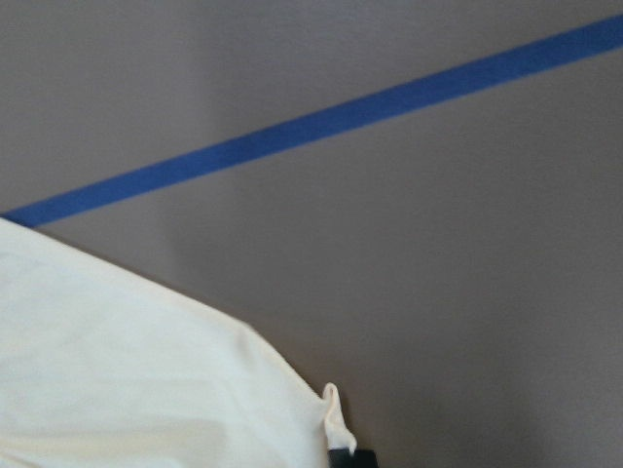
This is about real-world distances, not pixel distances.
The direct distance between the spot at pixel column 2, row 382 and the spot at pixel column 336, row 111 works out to 214 mm.
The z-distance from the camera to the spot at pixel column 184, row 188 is 192 mm.
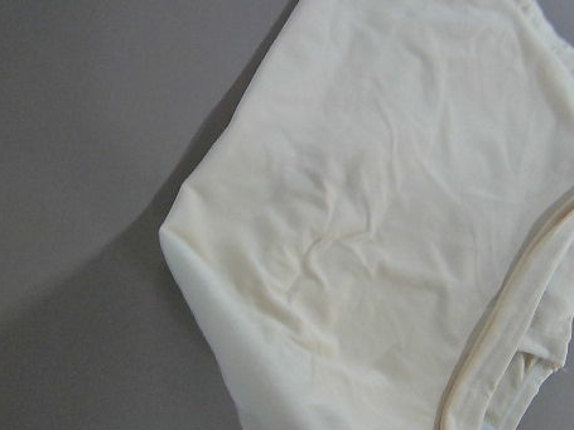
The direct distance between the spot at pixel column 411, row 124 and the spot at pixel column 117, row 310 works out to 197 mm.
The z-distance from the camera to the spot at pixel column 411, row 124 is 350 mm.
